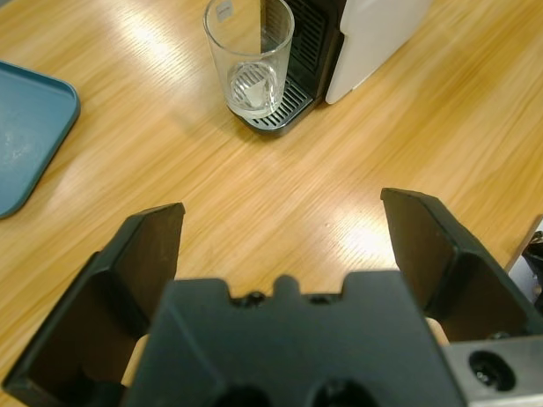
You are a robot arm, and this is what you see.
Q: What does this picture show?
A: A dark two-jawed gripper is held open above a light wooden table, with a clear glass standing on the slotted black base of a machine and part of a blue tray in view.
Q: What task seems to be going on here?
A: The gripper may be about to handle the glass at the machine, though it isn't holding anything yet.
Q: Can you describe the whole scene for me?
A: The view looks down past an open black gripper onto a shiny, light wooden tabletop. At the top, a clear glass stands on the slotted black base of what looks like a small drinks machine with a whitish panel beside it. Part of a blue tray shows at the left, and some dark and white items are cut off at the right edge.
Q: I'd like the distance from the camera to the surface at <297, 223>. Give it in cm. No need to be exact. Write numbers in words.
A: twenty-eight centimetres
